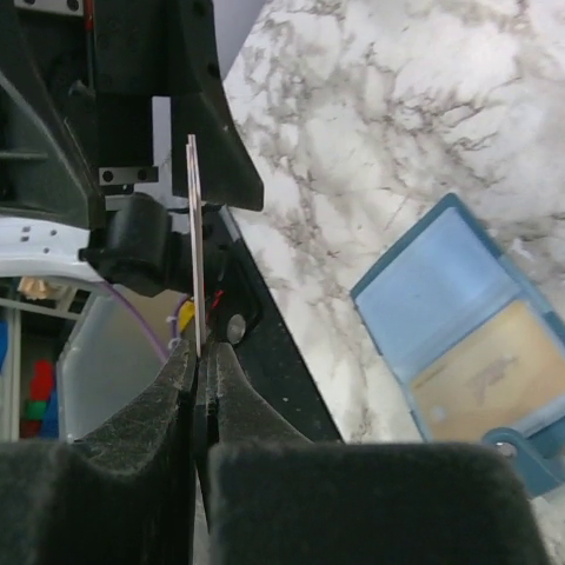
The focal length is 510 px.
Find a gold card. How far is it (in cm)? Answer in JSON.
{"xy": [504, 373], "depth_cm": 27.1}
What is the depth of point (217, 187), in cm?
23.4
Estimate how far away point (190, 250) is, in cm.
52.8
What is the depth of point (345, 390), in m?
0.38
